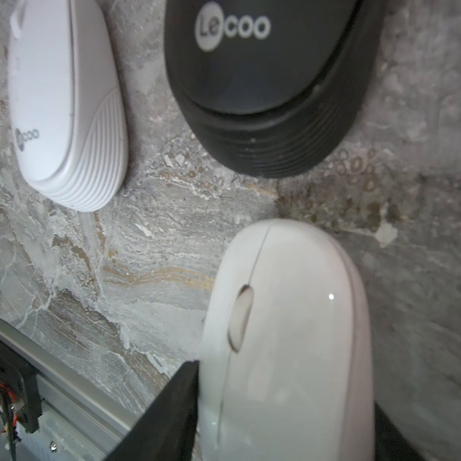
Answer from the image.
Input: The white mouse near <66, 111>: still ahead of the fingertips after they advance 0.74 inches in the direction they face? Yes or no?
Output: Yes
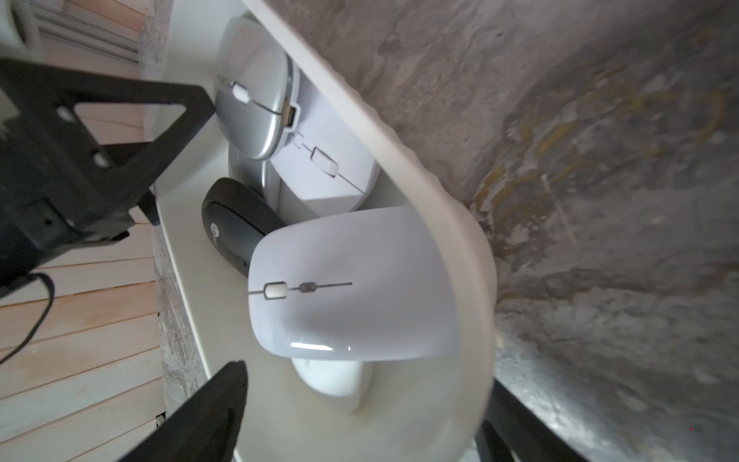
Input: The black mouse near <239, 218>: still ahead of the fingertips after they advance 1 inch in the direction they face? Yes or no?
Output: Yes
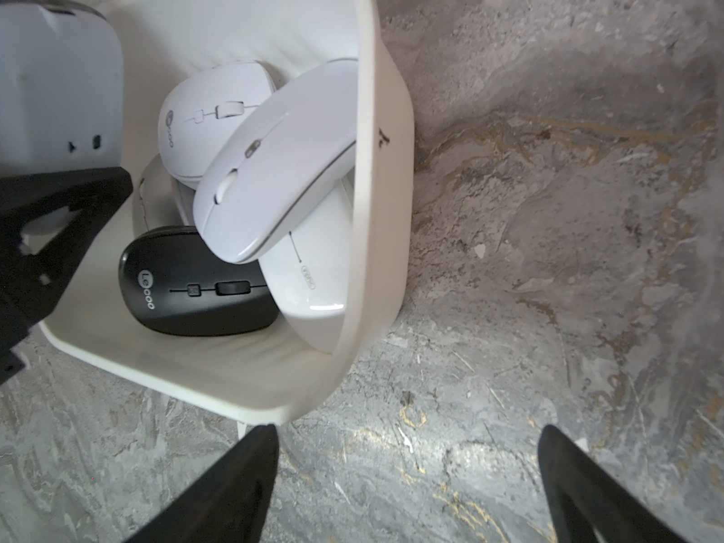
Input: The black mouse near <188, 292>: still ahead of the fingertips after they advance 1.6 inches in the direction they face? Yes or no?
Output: Yes
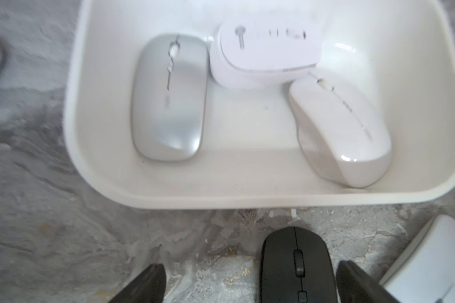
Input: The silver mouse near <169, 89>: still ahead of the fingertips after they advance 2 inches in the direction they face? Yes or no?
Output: Yes
